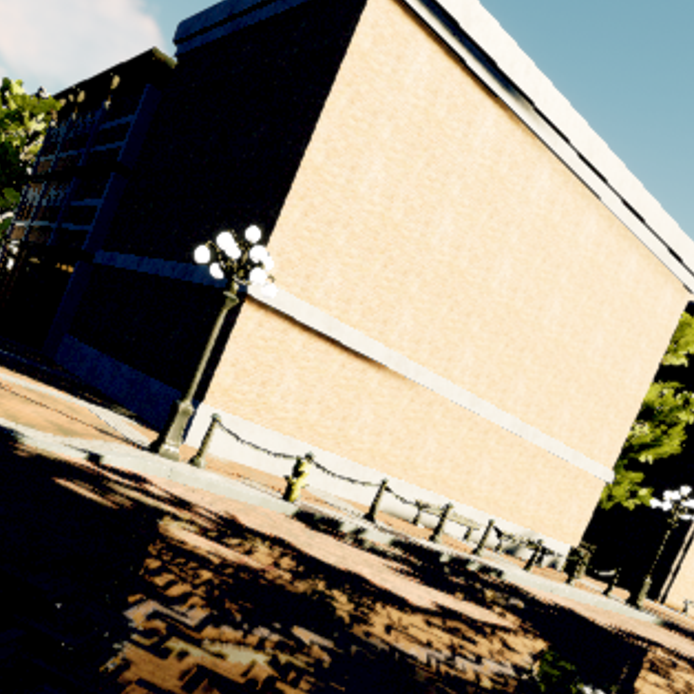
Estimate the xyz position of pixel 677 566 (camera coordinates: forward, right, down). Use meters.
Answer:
(26.86, 12.52, 8.48)

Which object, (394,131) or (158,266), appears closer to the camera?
(394,131)

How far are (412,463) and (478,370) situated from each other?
2.90 m

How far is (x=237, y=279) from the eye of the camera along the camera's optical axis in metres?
10.7

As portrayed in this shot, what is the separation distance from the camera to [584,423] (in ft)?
69.5

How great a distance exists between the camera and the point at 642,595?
1980cm

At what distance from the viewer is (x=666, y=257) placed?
21.8 metres

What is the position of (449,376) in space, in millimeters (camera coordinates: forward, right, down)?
(17489, 2454, 825)

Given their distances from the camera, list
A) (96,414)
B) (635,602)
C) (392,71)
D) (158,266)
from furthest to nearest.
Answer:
(635,602) > (158,266) > (392,71) > (96,414)

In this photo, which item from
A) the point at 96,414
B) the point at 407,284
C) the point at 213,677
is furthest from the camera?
the point at 407,284

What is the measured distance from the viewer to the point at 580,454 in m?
21.2

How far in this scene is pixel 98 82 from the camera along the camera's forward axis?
27.0m

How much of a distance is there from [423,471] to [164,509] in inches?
426

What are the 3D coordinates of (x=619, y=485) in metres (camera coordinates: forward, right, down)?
(26.92, 10.22, 5.34)

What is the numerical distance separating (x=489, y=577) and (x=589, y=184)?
1065 cm

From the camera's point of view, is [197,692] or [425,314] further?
[425,314]

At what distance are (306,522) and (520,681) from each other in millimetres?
4890

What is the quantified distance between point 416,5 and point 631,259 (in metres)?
9.82

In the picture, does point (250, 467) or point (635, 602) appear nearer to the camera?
point (250, 467)

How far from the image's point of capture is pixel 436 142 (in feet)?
52.6

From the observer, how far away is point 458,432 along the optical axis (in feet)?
59.1

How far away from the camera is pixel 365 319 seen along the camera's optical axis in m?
15.6

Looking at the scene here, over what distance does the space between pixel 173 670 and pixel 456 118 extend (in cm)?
1462
